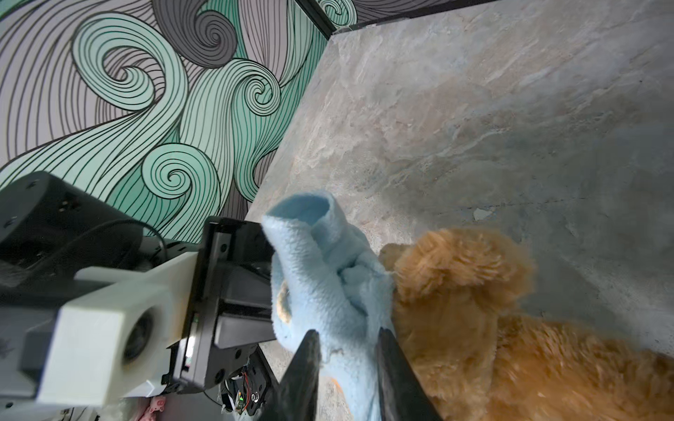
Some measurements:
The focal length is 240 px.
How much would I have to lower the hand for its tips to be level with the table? Around 244 millimeters.
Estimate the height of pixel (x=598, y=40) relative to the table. Around 0 millimeters.
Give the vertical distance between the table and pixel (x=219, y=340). Around 247 millimeters.
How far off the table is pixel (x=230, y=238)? Around 250 millimeters.
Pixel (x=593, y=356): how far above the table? Around 103 millimeters.
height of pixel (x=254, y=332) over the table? Around 235 millimeters.
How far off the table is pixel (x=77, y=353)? Around 312 millimeters.
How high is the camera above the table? Around 327 millimeters.
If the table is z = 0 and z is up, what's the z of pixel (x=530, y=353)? Around 113 millimeters.
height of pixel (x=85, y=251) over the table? Around 313 millimeters.
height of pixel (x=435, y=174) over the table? Around 0 millimeters.
